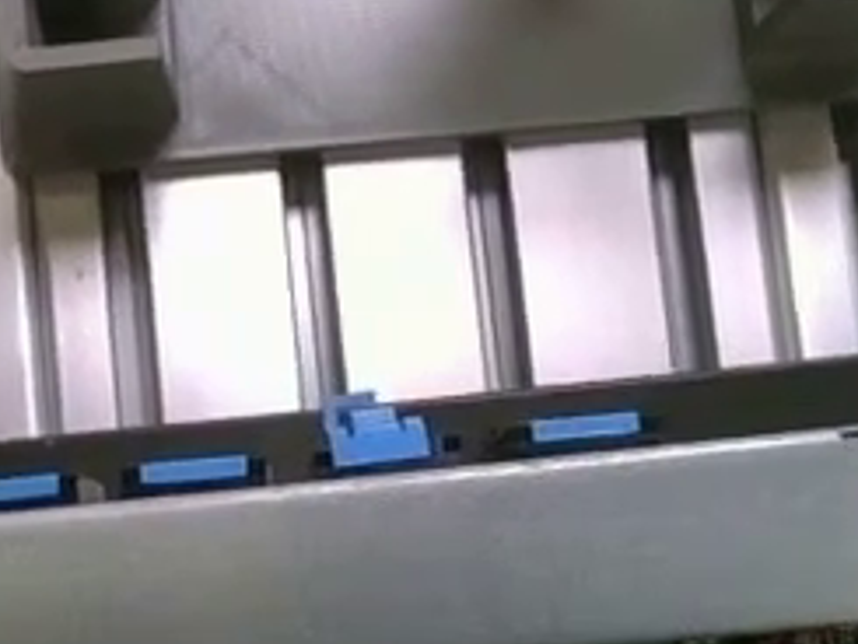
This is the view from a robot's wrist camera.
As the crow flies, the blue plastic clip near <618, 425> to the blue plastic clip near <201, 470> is 43 millimeters.
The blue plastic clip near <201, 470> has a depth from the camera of 143 millimeters.
